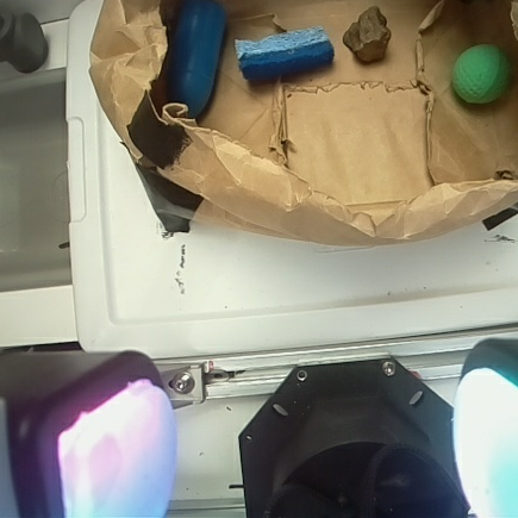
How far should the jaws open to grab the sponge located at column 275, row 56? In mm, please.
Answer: 26 millimetres or so.
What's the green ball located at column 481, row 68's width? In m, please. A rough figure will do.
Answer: Approximately 0.04 metres.
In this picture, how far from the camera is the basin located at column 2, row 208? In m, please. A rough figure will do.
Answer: Its depth is about 0.36 metres.
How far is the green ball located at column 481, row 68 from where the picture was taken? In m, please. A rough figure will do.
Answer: Looks like 0.26 metres.
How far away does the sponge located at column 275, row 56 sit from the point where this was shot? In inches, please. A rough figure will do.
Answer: That's 10 inches.
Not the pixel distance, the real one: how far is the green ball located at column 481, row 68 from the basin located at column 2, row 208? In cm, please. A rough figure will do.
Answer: roughly 43 centimetres
